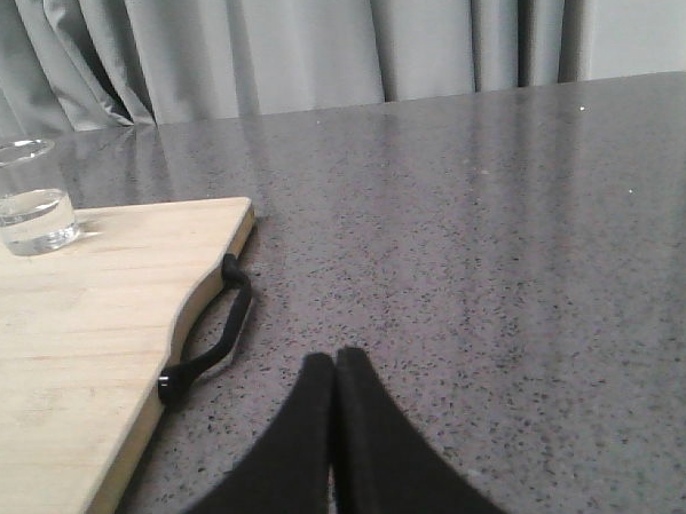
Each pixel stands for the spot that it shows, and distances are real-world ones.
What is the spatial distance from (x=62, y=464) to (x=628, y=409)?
0.651 ft

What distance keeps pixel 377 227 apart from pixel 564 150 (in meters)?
0.20

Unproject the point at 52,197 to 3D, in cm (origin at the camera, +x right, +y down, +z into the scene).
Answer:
(-17.8, -3.6, 34.3)

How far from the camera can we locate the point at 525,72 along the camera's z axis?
0.68m

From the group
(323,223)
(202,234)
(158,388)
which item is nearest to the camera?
(158,388)

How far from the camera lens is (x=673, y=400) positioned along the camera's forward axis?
8.30 inches

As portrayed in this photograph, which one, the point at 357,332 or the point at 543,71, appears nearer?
the point at 357,332

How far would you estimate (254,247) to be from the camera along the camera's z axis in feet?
1.19

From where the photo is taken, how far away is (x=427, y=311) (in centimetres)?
27.8

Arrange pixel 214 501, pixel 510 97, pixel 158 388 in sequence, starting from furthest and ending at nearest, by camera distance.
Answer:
pixel 510 97
pixel 158 388
pixel 214 501

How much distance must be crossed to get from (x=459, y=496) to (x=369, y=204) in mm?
345

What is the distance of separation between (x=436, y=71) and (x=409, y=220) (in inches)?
14.47

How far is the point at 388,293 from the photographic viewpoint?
297 mm

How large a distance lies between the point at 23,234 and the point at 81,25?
0.42 meters

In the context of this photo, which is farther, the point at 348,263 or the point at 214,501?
the point at 348,263

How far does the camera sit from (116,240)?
35.0 cm

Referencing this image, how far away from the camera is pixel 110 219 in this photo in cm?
38.5

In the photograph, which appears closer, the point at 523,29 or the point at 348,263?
the point at 348,263

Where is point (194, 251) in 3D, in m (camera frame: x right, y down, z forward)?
(-0.087, -0.003, 0.326)

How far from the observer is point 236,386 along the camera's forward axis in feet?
0.79

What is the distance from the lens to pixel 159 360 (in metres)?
0.23

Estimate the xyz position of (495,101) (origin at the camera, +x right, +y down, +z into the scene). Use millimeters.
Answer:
(173, -177, 633)

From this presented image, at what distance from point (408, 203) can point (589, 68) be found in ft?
1.34
